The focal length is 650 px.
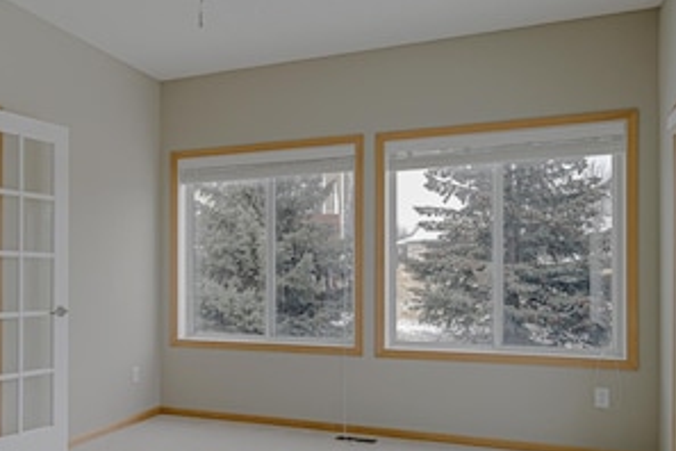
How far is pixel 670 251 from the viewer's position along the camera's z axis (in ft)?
13.0

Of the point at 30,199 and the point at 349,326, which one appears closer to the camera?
the point at 30,199

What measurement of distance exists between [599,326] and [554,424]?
696mm

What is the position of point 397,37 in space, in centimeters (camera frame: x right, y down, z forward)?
(37, -127, 468)

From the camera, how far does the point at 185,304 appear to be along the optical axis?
206 inches

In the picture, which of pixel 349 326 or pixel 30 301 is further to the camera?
pixel 349 326

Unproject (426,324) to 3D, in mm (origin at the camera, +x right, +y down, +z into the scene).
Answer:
(606, 718, 4697)

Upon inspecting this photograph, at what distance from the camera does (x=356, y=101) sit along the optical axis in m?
4.90

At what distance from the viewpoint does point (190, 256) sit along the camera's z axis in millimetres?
5301

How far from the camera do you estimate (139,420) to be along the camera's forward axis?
4812 mm

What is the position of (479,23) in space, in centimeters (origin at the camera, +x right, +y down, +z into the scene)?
(88, -129, 450)

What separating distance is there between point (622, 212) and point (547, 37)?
1230 mm

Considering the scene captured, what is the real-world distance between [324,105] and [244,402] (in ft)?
7.70

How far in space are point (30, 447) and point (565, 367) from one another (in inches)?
133

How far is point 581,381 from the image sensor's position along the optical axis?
4303 millimetres

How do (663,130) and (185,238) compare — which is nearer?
(663,130)

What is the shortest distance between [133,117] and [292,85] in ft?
4.13

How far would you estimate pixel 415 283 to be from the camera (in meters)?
4.74

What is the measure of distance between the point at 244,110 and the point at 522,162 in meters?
2.10

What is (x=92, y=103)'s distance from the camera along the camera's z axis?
14.8 ft

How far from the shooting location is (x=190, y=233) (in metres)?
5.32
